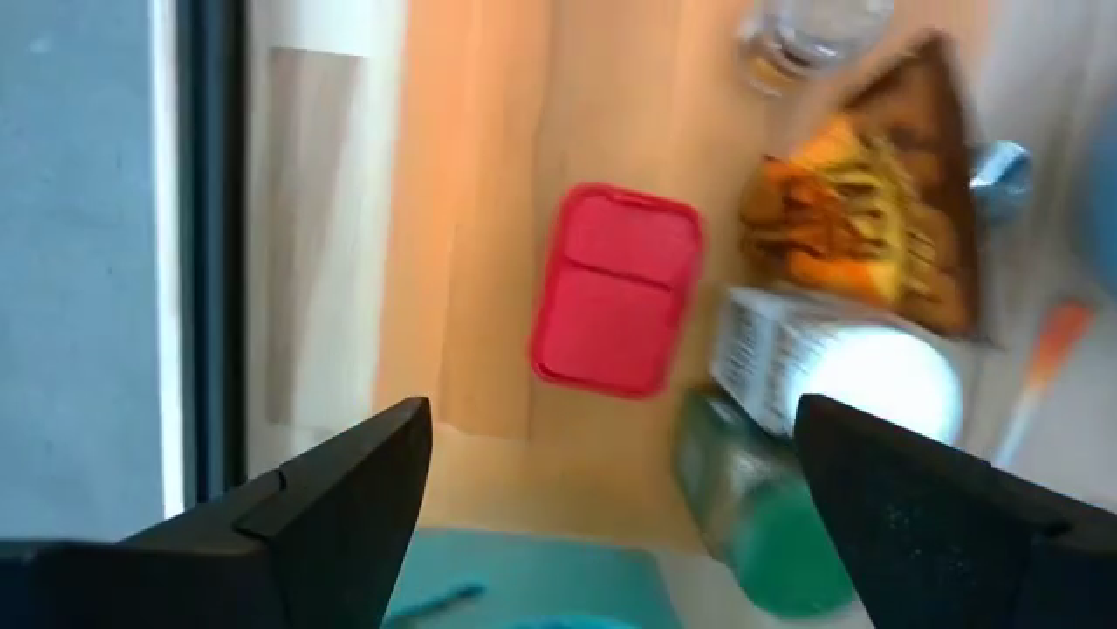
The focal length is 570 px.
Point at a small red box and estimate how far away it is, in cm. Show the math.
Location: (615, 287)
Edges: (596, 390), (639, 192)
Span in pixels = √((639 - 596)² + (390 - 192)²) = 203 px
Physical span ≈ 6.4 cm
Depth = focal length · physical span / span in pixels = 570 · 6.4 / 203 = 18.0 cm
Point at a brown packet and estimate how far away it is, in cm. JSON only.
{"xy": [875, 208], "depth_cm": 18.4}
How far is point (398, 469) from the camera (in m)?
0.090
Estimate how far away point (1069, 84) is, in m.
0.244
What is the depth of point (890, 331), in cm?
15.4
